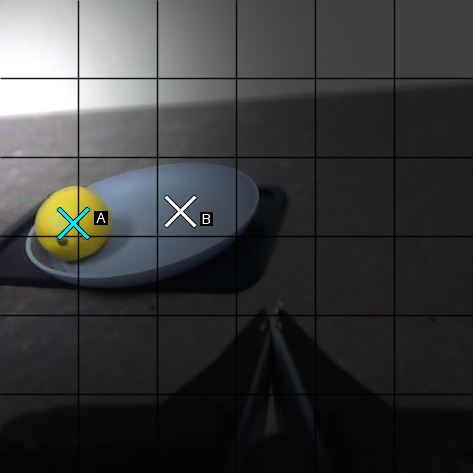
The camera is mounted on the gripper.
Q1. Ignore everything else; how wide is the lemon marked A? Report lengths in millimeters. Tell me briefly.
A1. Probably around 61 mm.

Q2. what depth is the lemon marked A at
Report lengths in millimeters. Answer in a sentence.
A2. The camera is 348 mm from the lemon marked A.

